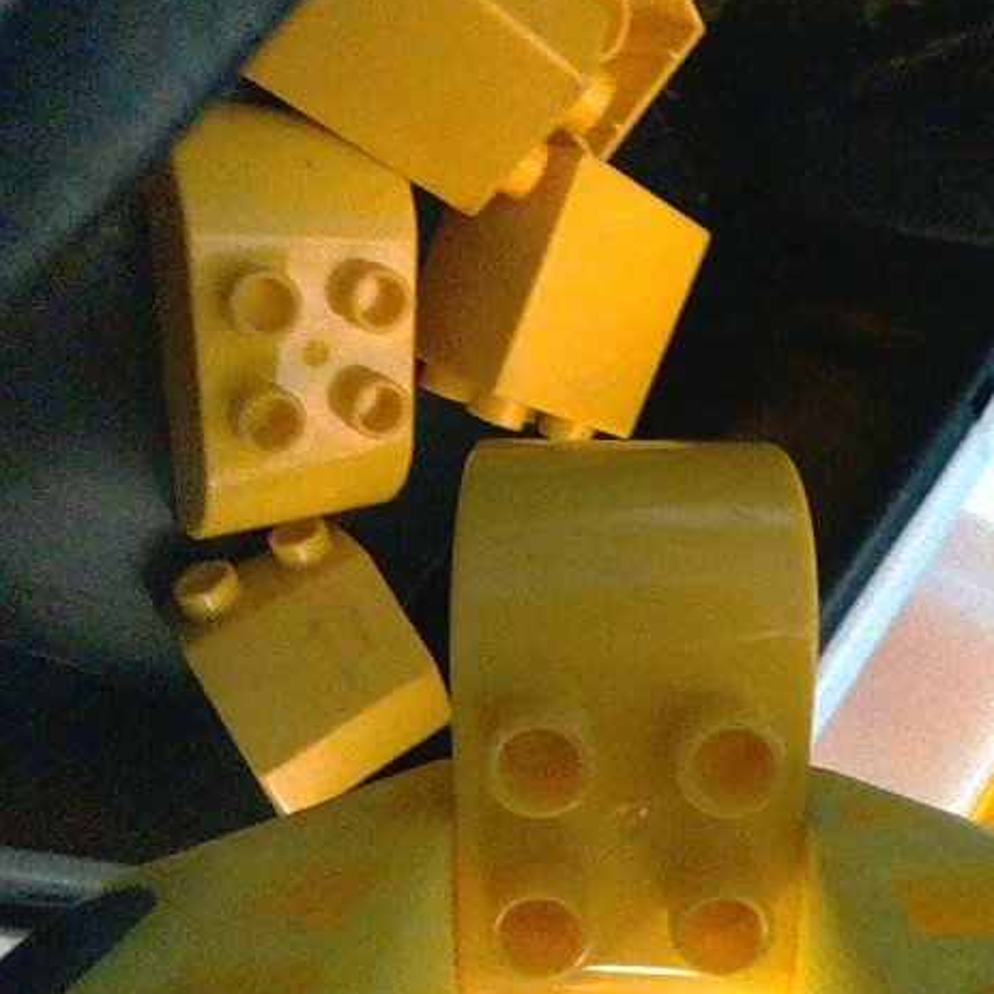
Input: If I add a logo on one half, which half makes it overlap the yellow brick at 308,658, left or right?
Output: left
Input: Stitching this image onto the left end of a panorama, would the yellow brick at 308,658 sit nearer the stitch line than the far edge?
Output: no
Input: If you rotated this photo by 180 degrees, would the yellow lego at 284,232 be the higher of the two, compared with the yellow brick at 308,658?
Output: no
